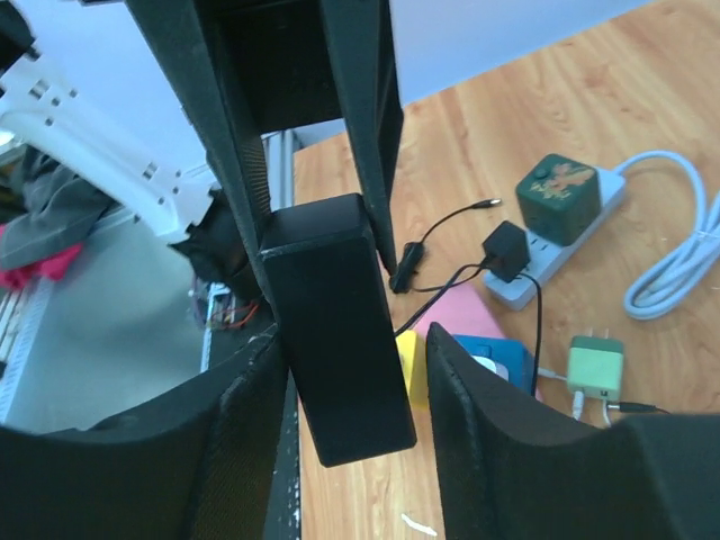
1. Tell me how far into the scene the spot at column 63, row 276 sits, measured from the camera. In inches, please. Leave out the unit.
33.5
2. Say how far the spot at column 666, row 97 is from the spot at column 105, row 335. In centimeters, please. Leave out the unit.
79.8
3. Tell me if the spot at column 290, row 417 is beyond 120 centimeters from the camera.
No
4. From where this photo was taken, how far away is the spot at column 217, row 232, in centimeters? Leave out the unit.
51.5
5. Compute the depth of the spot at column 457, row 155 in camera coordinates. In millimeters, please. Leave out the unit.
621
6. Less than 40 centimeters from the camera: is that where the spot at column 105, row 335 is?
No
